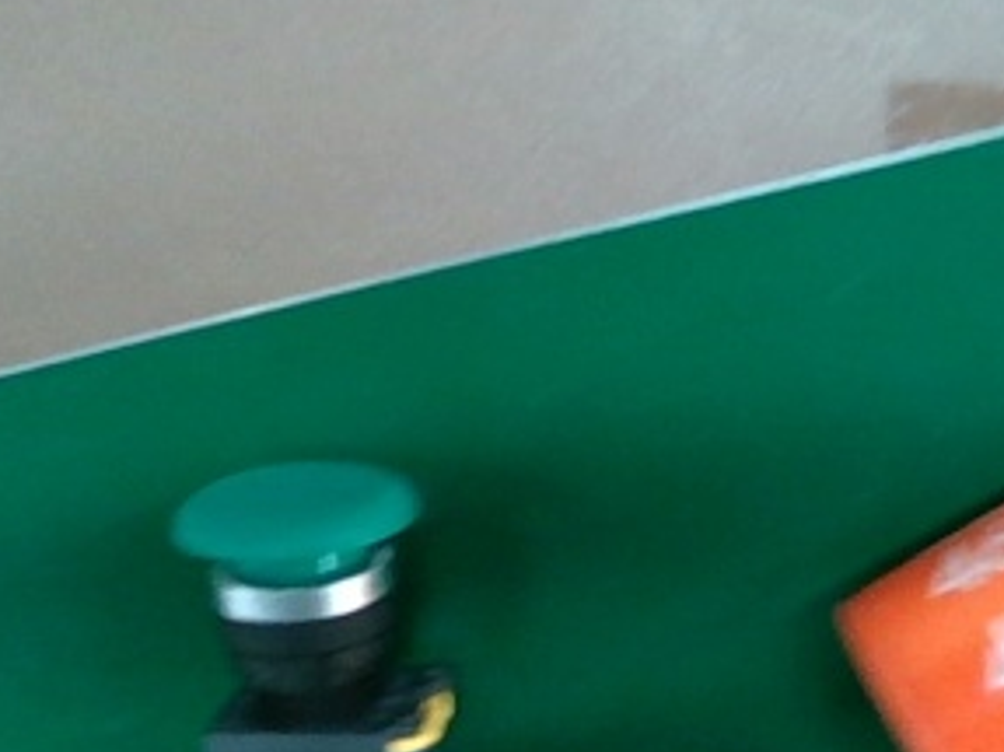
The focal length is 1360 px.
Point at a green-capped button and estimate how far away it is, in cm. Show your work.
Location: (281, 526)
Opposite edges: (173, 524), (407, 524)
Apparent size = 407 - 173 = 234 px
Real size ≈ 4.1 cm
Distance = focal length · real size / apparent size = 1360 · 4.1 / 234 = 23.8 cm
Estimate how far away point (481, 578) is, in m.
0.238
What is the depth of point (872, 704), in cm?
23.8
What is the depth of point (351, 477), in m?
0.234
